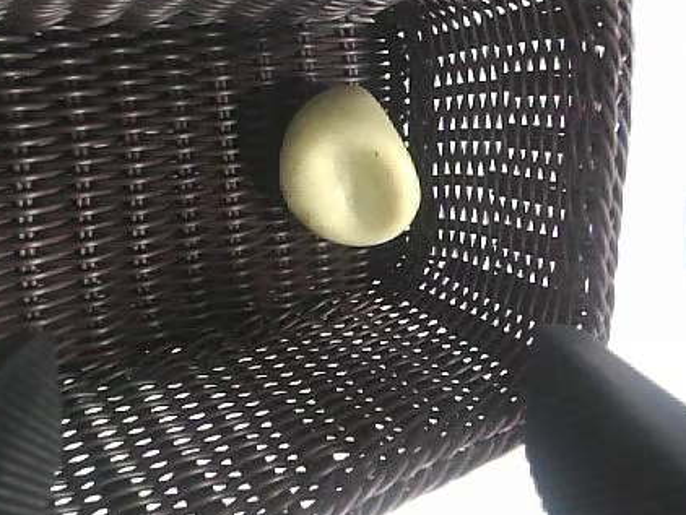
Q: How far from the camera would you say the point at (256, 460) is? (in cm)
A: The depth is 26.9 cm.
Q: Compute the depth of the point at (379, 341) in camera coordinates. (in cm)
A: Close to 35.0 cm.
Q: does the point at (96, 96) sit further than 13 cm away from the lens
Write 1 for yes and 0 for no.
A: 1
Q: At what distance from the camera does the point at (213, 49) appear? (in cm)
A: Roughly 30.9 cm from the viewpoint.
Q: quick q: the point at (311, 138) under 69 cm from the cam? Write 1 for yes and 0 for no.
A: 1
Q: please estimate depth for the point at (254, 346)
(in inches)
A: About 13.0 in.
